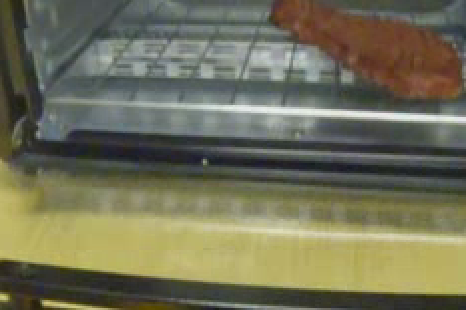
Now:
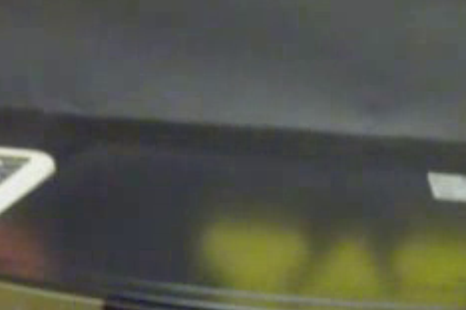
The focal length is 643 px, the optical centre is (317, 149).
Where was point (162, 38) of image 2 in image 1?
out of view
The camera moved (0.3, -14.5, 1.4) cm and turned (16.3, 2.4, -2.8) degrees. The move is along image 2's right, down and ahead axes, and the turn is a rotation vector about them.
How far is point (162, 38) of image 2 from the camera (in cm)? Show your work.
Same point in image 1: out of view, so can't triangulate
Estimated depth ≈ 59.1 cm
